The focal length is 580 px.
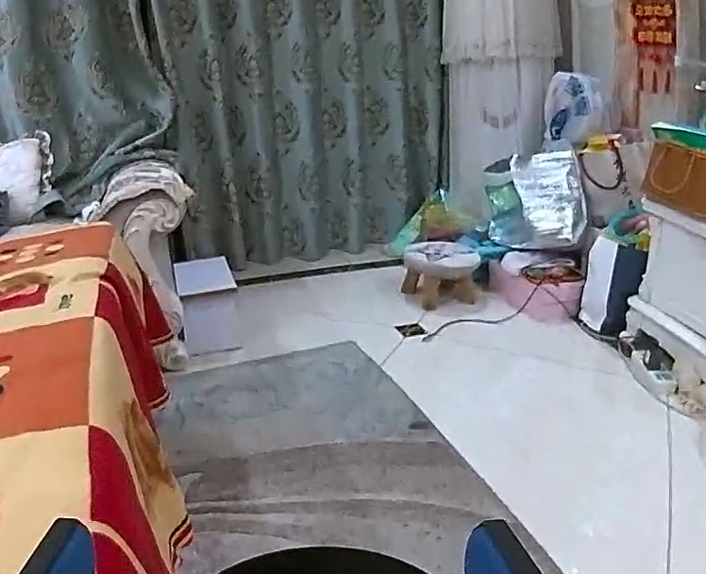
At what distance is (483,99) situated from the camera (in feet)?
7.293

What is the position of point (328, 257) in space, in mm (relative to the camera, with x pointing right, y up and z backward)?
(-99, 125, -2450)

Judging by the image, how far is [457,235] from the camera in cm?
217.5

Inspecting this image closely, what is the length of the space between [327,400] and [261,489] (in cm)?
36.1

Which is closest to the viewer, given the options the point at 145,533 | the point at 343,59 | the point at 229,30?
the point at 145,533

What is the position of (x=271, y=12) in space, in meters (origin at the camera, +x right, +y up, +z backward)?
(-0.279, 1.075, -2.076)

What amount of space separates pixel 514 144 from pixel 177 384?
1587mm

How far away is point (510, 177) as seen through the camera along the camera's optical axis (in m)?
2.020

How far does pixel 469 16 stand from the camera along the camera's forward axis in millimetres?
2088

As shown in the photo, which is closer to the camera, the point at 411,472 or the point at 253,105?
the point at 411,472

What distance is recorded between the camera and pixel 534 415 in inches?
53.30

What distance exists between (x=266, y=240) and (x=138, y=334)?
143.5 cm

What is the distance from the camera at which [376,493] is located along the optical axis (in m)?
1.088

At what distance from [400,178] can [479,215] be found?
0.425 m

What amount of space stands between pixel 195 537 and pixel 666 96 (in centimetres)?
196.8

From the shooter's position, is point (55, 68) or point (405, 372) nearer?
point (405, 372)

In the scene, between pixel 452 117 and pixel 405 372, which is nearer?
pixel 405 372

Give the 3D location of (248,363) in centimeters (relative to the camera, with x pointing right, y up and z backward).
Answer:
(-28.5, -21.0, -157.2)

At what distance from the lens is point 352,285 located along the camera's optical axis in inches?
84.31

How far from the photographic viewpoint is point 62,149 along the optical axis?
175.8 cm

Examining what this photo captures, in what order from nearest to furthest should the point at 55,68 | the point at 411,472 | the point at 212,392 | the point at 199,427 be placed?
the point at 411,472 → the point at 199,427 → the point at 212,392 → the point at 55,68

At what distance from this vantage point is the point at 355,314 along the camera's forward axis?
1892 millimetres

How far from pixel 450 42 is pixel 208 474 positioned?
1.895 m
